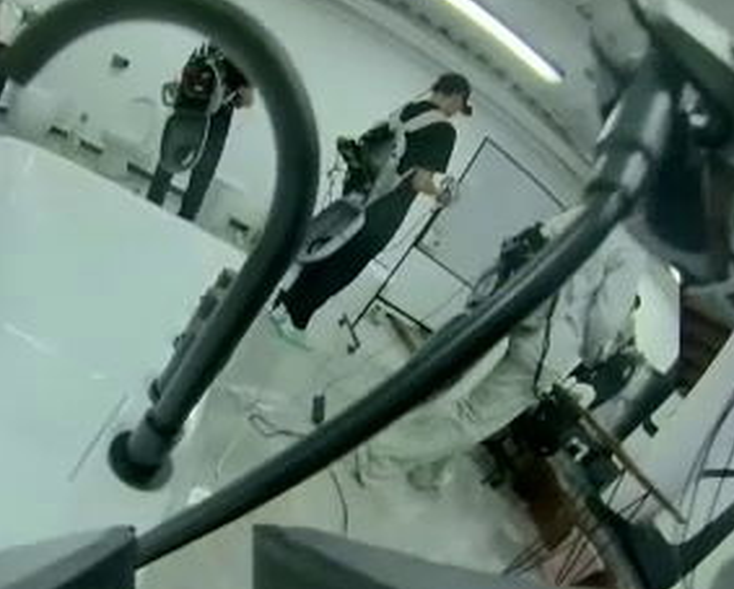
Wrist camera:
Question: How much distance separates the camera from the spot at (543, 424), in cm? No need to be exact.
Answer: 245 centimeters

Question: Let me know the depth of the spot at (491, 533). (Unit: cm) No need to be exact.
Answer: 183 centimeters

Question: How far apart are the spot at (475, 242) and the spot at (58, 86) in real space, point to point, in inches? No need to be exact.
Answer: 162 inches

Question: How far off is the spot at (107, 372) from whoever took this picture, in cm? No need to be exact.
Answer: 81 centimeters

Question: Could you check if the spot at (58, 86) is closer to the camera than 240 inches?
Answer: Yes

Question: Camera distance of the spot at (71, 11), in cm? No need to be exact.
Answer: 14 centimeters

